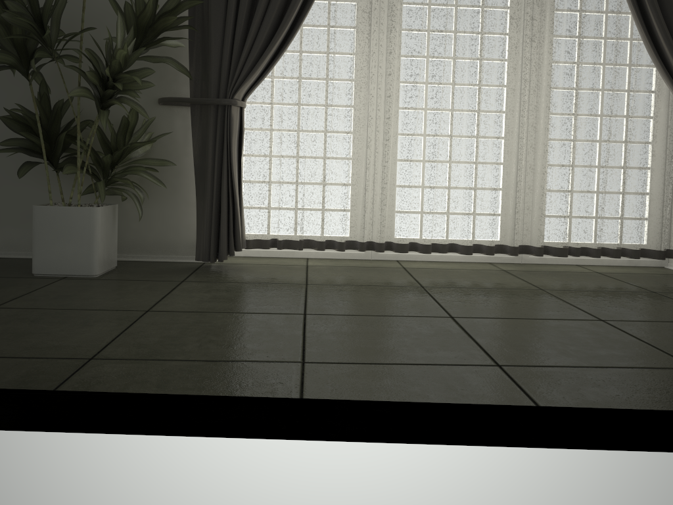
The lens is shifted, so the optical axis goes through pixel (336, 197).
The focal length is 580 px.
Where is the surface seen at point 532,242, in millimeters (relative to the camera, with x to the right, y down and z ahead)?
(1200, 277, 3548)

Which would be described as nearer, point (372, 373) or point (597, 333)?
point (372, 373)

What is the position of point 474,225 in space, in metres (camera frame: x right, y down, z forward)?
(0.85, 0.17, 3.55)

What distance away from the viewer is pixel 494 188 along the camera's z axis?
346cm

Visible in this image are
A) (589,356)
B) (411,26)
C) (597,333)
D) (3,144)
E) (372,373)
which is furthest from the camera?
(411,26)

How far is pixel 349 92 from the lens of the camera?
11.2ft

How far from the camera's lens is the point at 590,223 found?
11.7 ft

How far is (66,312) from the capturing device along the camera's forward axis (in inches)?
86.6

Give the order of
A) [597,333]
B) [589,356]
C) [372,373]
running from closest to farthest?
1. [372,373]
2. [589,356]
3. [597,333]

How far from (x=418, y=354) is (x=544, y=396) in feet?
1.41

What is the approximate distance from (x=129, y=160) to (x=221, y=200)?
724 mm

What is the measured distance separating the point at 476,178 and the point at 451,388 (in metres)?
2.08

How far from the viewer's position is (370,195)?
3.50m

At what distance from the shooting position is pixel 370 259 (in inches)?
150

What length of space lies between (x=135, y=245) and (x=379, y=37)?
192cm

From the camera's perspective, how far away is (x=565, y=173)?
3.48 metres

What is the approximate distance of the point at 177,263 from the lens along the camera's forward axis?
343 centimetres

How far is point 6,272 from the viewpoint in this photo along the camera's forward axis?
9.75 ft

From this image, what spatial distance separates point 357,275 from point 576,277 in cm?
129

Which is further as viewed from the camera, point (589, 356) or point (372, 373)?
point (589, 356)

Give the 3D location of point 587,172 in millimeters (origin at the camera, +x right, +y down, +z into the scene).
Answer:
(1518, -151, 3513)

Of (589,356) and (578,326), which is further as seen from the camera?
(578,326)

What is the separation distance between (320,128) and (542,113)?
4.41ft
